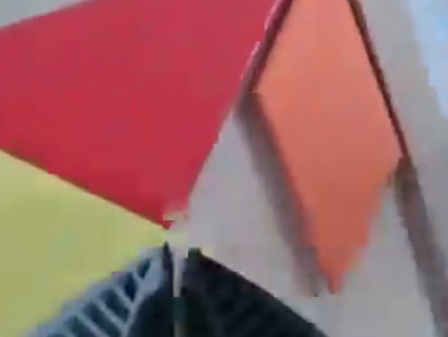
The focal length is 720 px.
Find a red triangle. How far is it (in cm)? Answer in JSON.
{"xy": [112, 88], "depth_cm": 14.9}
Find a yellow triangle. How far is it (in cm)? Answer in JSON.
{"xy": [19, 240], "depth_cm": 14.9}
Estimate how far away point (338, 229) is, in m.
0.157
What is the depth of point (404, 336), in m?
0.165
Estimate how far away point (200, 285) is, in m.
0.116
